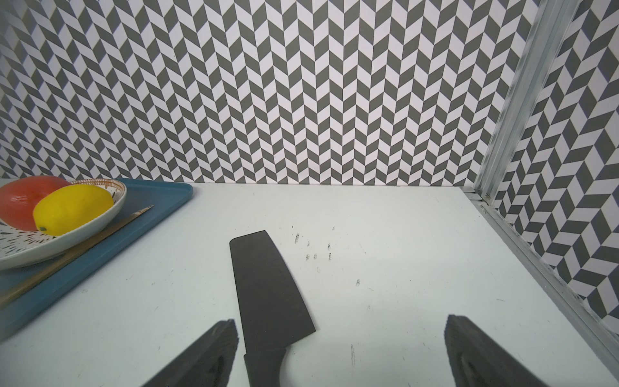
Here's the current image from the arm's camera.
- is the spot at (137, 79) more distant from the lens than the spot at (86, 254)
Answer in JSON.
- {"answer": true}
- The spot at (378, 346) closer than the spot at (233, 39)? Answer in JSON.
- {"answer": true}
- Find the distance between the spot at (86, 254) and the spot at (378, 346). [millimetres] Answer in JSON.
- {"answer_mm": 392}
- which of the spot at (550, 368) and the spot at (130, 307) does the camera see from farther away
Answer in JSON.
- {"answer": "spot at (130, 307)"}
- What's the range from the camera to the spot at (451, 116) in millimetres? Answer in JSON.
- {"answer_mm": 402}
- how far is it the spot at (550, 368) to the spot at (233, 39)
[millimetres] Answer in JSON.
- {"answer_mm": 542}
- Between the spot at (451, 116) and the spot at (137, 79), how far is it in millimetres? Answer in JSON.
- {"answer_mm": 588}
